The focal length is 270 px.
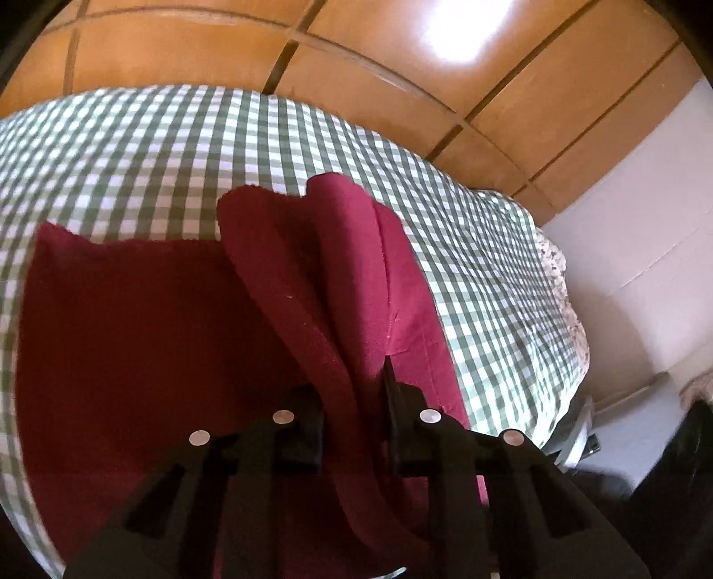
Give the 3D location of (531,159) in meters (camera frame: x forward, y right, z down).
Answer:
(0.615, 0.519, -0.409)

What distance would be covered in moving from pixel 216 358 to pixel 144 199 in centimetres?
15.8

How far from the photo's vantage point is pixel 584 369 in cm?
62.6

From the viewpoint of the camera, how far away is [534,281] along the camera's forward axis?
23.54 inches

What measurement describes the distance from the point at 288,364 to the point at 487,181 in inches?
30.07

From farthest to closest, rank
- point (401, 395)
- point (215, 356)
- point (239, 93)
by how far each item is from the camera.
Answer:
point (239, 93) > point (215, 356) > point (401, 395)

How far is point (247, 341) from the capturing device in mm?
155

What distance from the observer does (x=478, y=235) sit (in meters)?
0.496

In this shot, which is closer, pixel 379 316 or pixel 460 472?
pixel 460 472

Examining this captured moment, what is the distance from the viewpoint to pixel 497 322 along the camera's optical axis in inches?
14.29

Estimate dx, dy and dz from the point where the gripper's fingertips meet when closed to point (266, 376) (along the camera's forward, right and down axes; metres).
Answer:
(0.019, -0.052, 0.011)

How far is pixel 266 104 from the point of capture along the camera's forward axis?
0.307 m

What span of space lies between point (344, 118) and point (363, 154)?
0.113 m

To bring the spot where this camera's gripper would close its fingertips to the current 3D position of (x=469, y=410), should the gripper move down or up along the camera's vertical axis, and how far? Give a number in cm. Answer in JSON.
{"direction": "down", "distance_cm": 8.5}

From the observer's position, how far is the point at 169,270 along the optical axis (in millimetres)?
148

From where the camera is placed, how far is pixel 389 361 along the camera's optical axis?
0.114 m

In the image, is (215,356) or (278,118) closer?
(215,356)

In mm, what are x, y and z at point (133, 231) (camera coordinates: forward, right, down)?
(158, -172, -52)

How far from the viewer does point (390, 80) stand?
36.8 cm

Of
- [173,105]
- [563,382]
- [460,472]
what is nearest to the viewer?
[460,472]

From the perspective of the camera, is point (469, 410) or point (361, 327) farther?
point (469, 410)

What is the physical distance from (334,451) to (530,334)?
47.5cm

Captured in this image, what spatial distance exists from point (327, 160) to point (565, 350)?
26.37 inches

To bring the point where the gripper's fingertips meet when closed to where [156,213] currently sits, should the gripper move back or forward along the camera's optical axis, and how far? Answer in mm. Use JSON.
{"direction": "forward", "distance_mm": 44}

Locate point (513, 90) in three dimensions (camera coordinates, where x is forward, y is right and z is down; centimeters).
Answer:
(39.8, 34.4, -45.6)

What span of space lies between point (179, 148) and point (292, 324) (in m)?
0.251

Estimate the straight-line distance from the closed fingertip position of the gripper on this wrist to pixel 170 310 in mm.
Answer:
115
